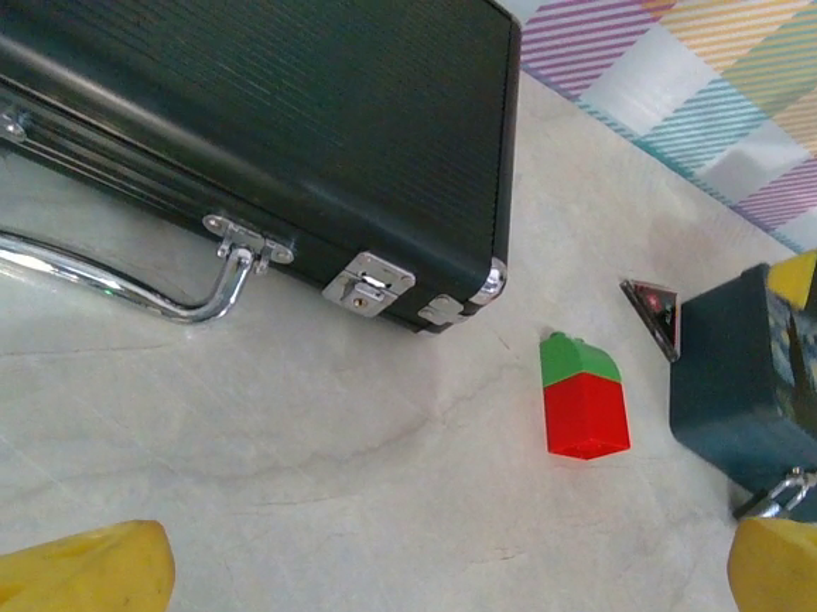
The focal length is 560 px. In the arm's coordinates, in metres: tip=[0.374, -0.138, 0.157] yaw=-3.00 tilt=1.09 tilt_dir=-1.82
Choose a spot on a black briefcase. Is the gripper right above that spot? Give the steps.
Black briefcase: pixel (284, 127)
Going straight down, the gripper lands at: (213, 601)
Error right in the picture ≈ -0.024 m (measured in the arm's xy plane; from this camera angle, the point appears right of the landing spot)
Error up in the picture ≈ 0.150 m
Picture right, in the arm's axes = (cos(yaw), sin(yaw)) = (cos(-3.00), sin(-3.00)) = (-0.990, -0.141)
Picture up, in the arm's axes = (-sin(yaw), cos(yaw)) = (0.141, -0.990)
Move = error right × picture right + error up × picture up = -0.024 × (-0.990, -0.141) + 0.150 × (0.141, -0.990) = (0.045, -0.145) m
Target = tip + move = (0.374, -0.138) + (0.045, -0.145) = (0.419, -0.283) m
Distance to move = √(0.045² + (-0.145)²) = 0.152 m
Lined up (within 0.02 m)? 0.152 ≥ 0.02, so no
